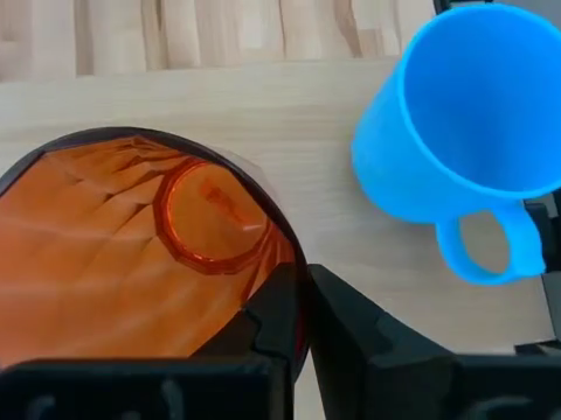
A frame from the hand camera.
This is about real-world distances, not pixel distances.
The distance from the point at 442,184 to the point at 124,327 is 136mm.
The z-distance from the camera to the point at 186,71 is 249mm.
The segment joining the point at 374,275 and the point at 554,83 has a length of 134mm.
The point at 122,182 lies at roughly 124mm from the camera.
